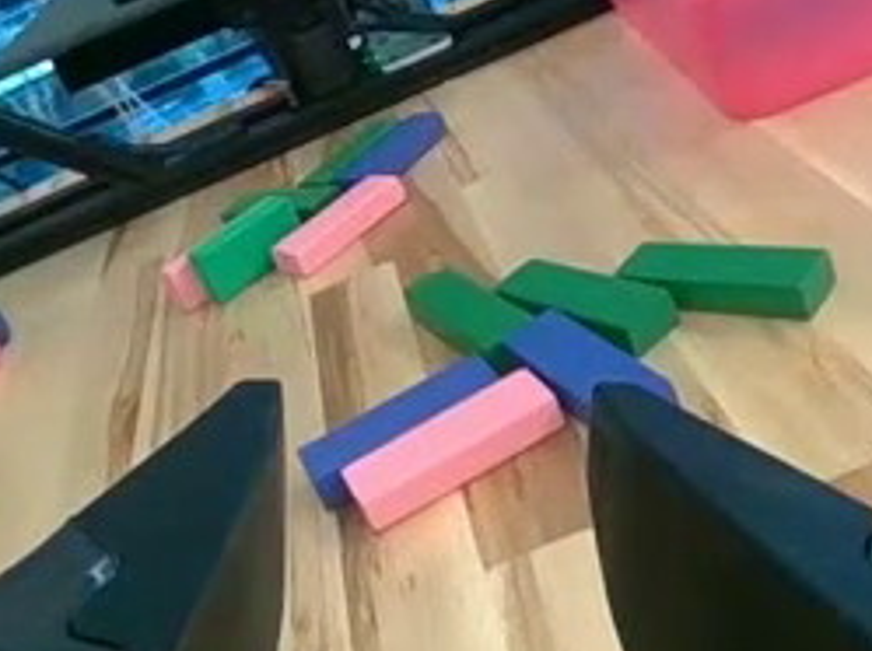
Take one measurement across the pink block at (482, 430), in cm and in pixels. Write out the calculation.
True span ~ 7.3 cm
Opposite edges: (359, 501), (551, 392)
Span in pixels = sqrt((551 - 359)**2 + (501 - 392)**2) = 221 px
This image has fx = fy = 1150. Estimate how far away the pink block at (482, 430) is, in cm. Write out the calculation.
Depth = focal length * true span / span in pixels = 1150 * 7.3 / 221 = 38.0 cm
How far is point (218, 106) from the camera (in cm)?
86.0
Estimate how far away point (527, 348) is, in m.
0.408
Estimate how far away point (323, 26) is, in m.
0.742
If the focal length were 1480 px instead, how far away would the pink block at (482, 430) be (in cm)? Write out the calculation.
Depth = focal length * true span / span in pixels = 1480 * 7.3 / 221 = 48.9 cm
